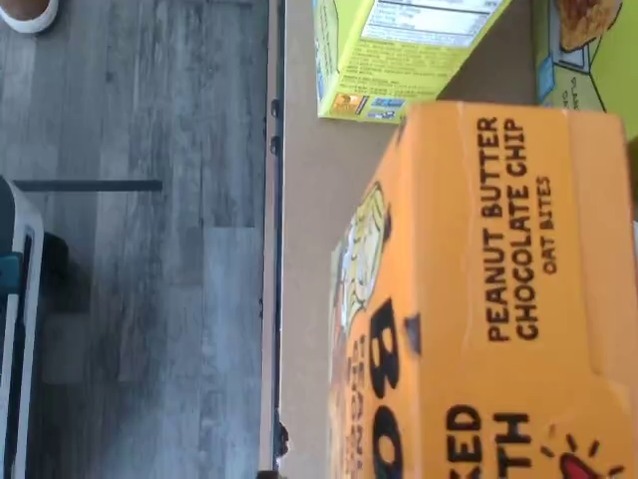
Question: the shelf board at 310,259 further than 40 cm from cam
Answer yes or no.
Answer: no

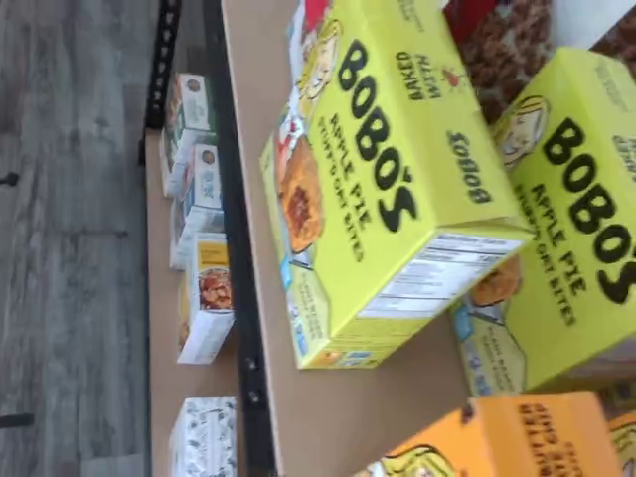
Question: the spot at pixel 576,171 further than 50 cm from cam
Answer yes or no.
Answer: no

